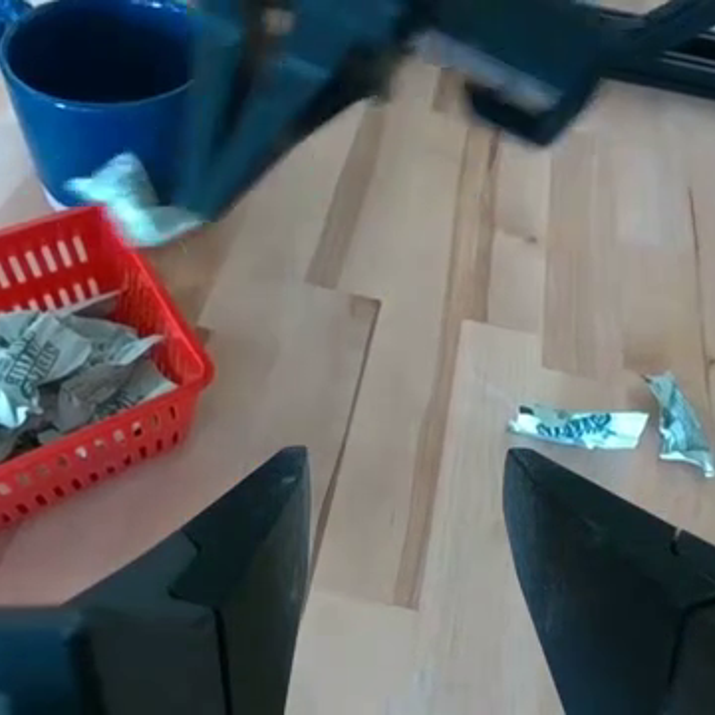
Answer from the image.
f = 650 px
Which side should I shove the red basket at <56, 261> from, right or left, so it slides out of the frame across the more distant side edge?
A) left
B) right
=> A) left
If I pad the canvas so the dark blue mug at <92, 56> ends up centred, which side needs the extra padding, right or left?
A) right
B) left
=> B) left
